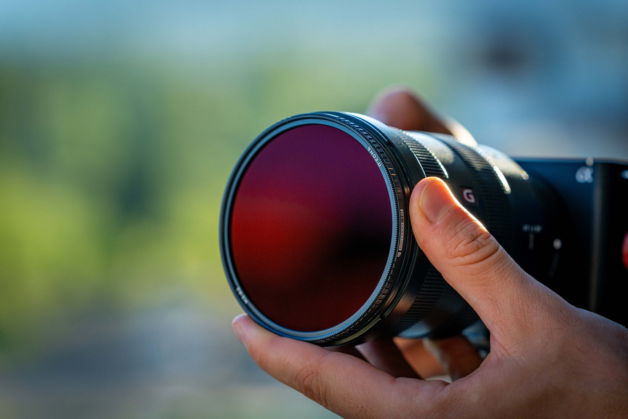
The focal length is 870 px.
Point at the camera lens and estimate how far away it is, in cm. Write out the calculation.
Location: (358, 228)
Edge pixels: (222, 243), (541, 208)
Size in the image = sqrt((541 - 222)**2 + (243 - 208)**2) = 321 px
Physical size ~ 11.3 cm
Distance = focal length * physical size / size in the image = 870 * 11.3 / 321 = 30.6 cm
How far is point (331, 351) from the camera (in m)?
0.310
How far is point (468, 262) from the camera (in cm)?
28.2
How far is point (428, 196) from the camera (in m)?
0.282
